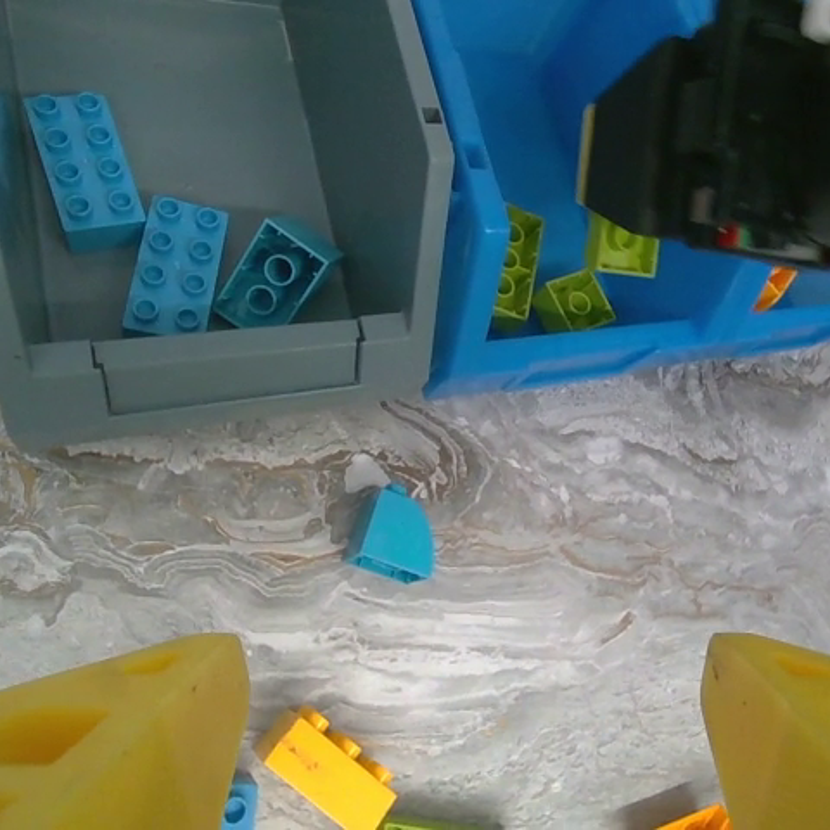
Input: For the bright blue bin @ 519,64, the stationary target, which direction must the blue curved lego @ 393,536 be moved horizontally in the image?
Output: right
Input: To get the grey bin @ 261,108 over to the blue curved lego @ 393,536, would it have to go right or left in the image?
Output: right
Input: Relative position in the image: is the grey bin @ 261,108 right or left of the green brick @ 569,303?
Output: left
